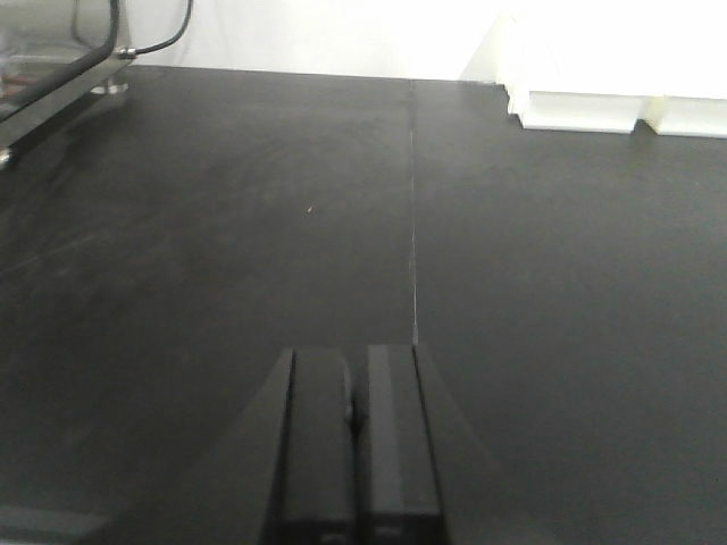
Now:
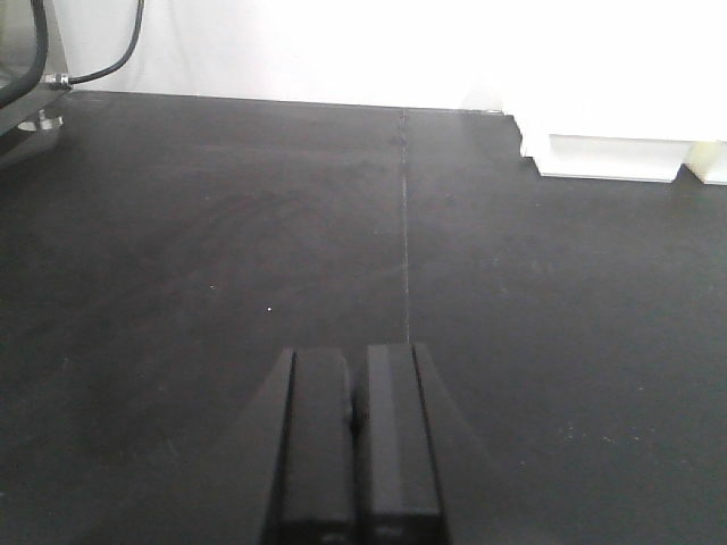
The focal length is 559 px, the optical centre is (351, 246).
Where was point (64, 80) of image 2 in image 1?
[130, 51]
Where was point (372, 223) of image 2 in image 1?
[384, 158]
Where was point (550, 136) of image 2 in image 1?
[530, 93]
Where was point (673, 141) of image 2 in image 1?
[628, 96]
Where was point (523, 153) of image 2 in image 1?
[509, 111]
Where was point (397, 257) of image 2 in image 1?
[404, 179]
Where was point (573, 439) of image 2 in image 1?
[527, 281]
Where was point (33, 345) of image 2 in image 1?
[139, 226]
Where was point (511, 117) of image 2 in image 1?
[502, 86]
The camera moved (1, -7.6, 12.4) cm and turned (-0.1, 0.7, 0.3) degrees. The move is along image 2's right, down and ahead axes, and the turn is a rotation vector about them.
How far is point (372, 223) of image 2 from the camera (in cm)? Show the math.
In image 1: (384, 158)
Lens distortion: small
Corrected for the turn = (384, 158) rotated by (0.1, -0.7, -0.3) degrees = (377, 157)
Parallax in y = 157 - 223 = -66 px
Pixels from centre = 157 - 246 = -89 px
Depth = (focal length × move down - pixels from centre × move ahead) / parallax = (559 × (-7.6) - (-89) × 12.4) / (-66) = (-4248.4 - (-1103.6)) / (-66) = -3144.8 / (-66) = 47.6 cm
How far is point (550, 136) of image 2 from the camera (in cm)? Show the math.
In image 1: (530, 93)
Lens distortion: small
Corrected for the turn = (530, 93) rotated by (0.1, -0.7, -0.3) degrees = (522, 92)
Parallax in y = 92 - 136 = -44 px
Pixels from centre = 92 - 246 = -154 px
Depth = (focal length × move down - pixels from centre × move ahead) / parallax = (559 × (-7.6) - (-154) × 12.4) / (-44) = (-4248.4 - (-1909.6)) / (-44) = -2338.8 / (-44) = 53.2 cm
